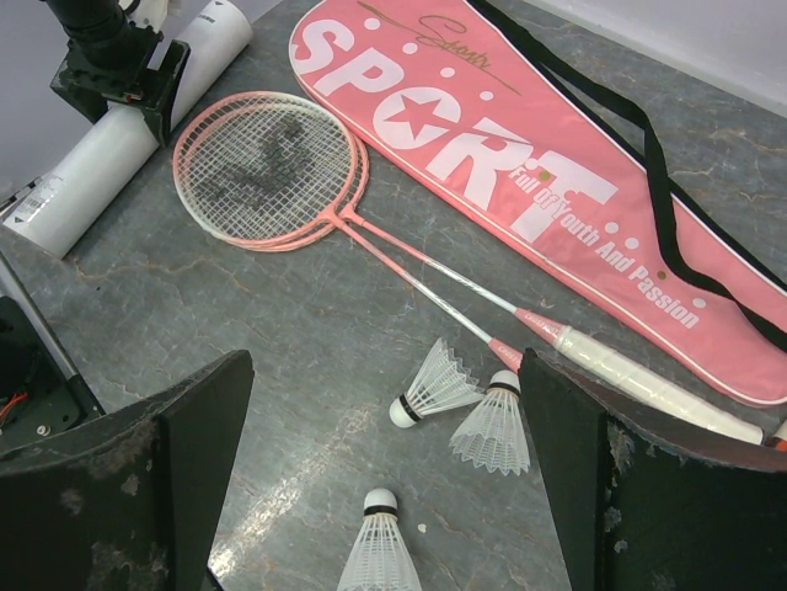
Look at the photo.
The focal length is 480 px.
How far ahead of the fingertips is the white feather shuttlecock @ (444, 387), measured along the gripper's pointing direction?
about 11.4 centimeters
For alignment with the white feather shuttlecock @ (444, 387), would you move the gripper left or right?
right
